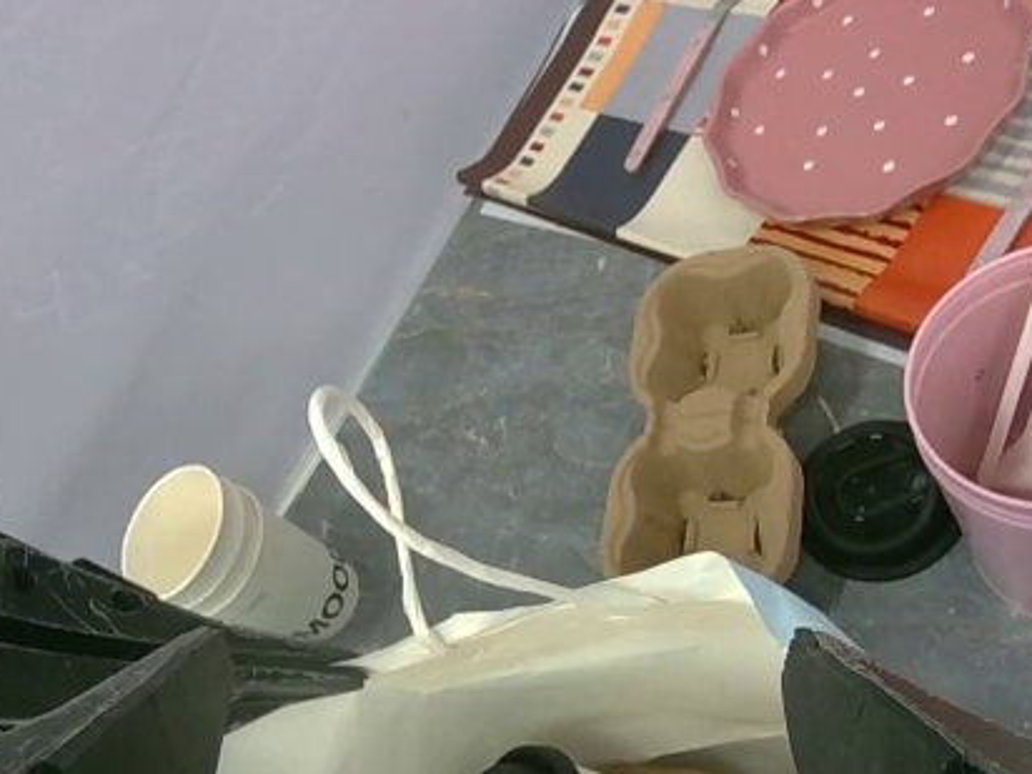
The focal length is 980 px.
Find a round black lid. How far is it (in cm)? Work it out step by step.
Position in the image: (877, 522)
Edges: (832, 438), (901, 577)
Apparent span = √((901 - 832)² + (577 - 438)²) = 155 px
Physical span ≈ 8.3 cm
Distance from the camera = focal length · physical span / apparent span = 980 · 8.3 / 155 = 52.5 cm
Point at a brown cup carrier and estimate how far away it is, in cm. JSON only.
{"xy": [727, 326], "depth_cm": 58.7}
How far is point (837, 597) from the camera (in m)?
0.512
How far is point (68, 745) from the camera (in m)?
0.098
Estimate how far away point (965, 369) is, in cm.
40.1
